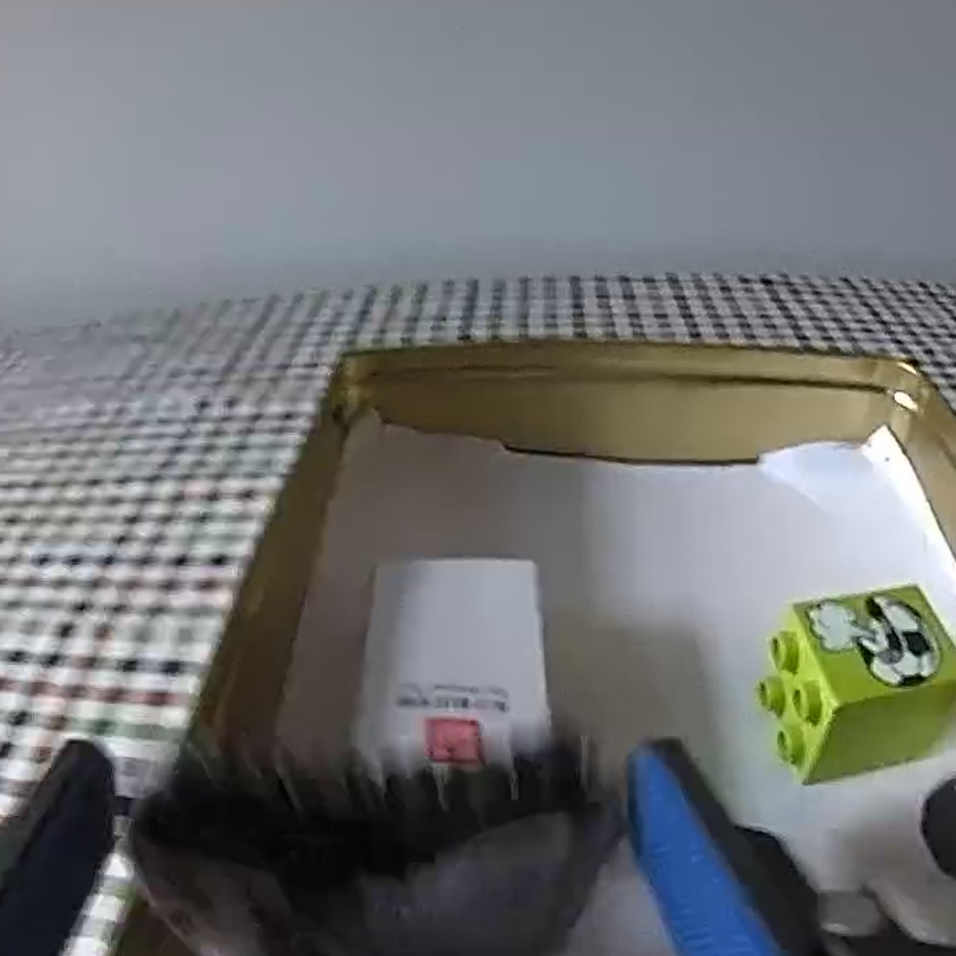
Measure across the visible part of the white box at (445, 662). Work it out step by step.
Physical size ≈ 3.9 cm
Endpoints: (363, 662), (544, 662)
Size in pixels = 544 − 363 = 181 px
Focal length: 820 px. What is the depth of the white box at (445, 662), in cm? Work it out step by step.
Distance = focal length × physical size ÷ size in pixels = 820 × 3.9 ÷ 181 = 17.7 cm
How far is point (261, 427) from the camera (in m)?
0.333
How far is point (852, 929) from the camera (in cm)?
6.8
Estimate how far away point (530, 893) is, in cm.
8.9
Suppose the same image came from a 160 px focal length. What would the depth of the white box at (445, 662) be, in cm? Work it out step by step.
Distance = focal length × physical size ÷ size in pixels = 160 × 3.9 ÷ 181 = 3.4 cm
